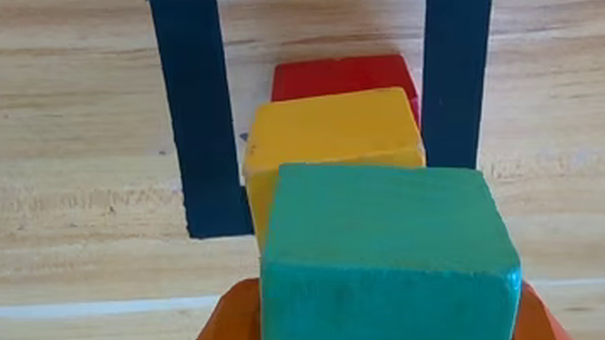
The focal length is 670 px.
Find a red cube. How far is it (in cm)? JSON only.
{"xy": [343, 78], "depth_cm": 19.2}
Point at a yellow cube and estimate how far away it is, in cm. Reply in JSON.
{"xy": [333, 142], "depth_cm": 14.6}
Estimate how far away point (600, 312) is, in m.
0.268
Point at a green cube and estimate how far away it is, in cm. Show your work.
Position in the image: (387, 310)
Edges: (263, 309), (516, 315)
Size in the image = √((516 - 263)² + (315 - 309)²) = 253 px
Real size ≈ 4.1 cm
Distance = focal length · real size / size in the image = 670 · 4.1 / 253 = 10.9 cm
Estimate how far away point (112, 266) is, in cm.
24.8
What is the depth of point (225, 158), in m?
0.225
